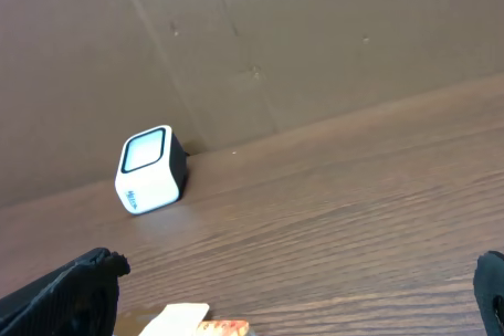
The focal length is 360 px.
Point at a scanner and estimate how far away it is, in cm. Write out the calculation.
Position in the image: (149, 169)
Opposite edges: (115, 183), (186, 156)
Apparent size = sqrt((186 - 115)**2 + (183 - 156)**2) = 76 px
True size ~ 12.1 cm
Distance = focal length * true size / apparent size = 360 * 12.1 / 76 = 57.3 cm
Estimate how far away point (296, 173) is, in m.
0.507
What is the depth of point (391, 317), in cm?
27.1
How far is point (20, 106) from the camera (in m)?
0.681
